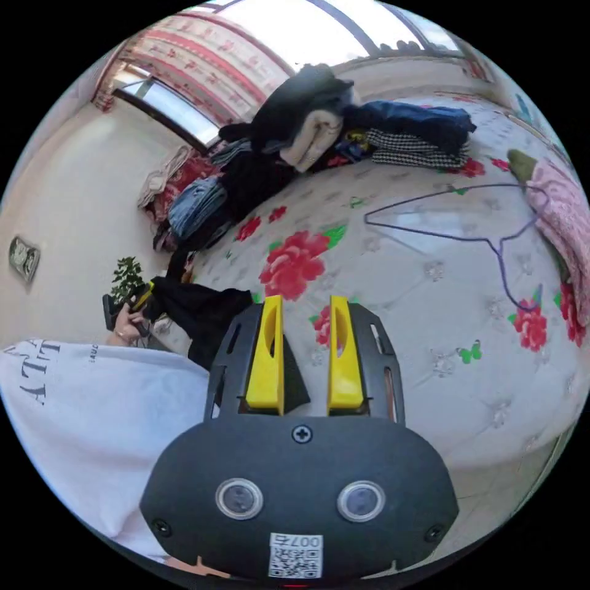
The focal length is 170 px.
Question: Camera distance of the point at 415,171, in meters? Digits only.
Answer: 0.313

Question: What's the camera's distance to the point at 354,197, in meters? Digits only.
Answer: 0.394

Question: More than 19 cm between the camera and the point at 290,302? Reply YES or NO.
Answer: YES

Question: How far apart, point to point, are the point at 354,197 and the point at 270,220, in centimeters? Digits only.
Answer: 32.3

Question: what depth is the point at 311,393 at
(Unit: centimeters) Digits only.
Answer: 25.8

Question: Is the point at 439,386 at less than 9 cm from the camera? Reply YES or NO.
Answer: NO

